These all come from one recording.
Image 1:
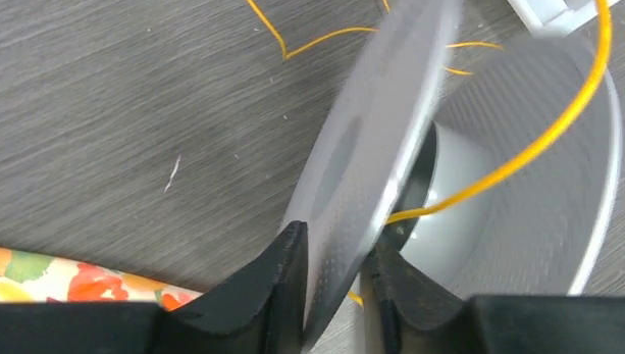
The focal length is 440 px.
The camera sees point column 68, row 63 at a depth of 28 cm.
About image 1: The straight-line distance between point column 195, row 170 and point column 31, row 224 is 10 cm.
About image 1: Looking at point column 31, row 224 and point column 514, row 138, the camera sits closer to point column 514, row 138.
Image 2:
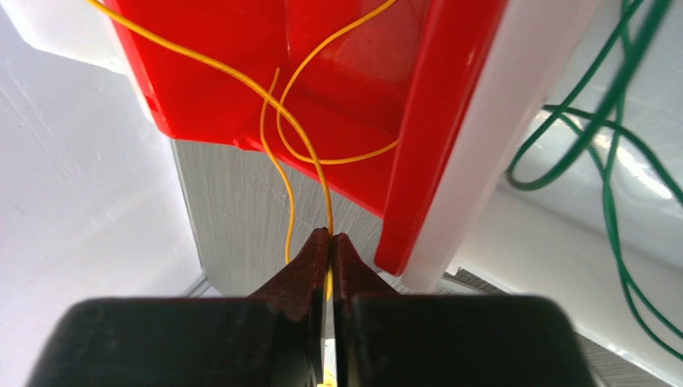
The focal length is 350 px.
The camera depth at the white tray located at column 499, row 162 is 7 cm.
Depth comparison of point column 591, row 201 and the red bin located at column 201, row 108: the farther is the red bin located at column 201, row 108.
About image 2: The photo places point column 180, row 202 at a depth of 53 cm.
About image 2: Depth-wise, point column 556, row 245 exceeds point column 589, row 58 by 3 cm.
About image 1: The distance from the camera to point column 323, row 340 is 31 cm.
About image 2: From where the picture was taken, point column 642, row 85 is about 10 cm away.
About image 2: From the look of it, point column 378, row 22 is 15 cm from the camera.
